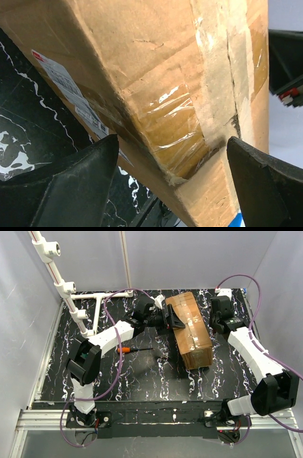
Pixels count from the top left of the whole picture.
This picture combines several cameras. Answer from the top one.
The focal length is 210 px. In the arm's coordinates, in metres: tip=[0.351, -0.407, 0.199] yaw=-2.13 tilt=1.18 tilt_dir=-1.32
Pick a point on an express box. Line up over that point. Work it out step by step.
Express box: pixel (167, 71)
Spot straight below the gripper: (89, 126)
Offset right in the image ~ -0.037 m (measured in the arm's xy plane; from this camera angle, the point appears right of the landing spot)
Offset up in the image ~ 0.046 m
Image right, in the arm's axes = (cos(yaw), sin(yaw)) = (cos(-2.13), sin(-2.13)) = (-0.531, -0.848)
Image up, in the arm's axes = (-sin(yaw), cos(yaw)) = (0.848, -0.531)
Move = offset right * image right + offset up * image up = -0.037 * (-0.531, -0.848) + 0.046 * (0.848, -0.531) = (0.059, 0.007) m
New position = tip + move = (0.351, -0.407) + (0.059, 0.007) = (0.410, -0.400) m
Length of the move = sqrt(0.059**2 + 0.007**2) = 0.059 m
Lined up before the move (within 0.02 m)? 0.059 >= 0.02, so no
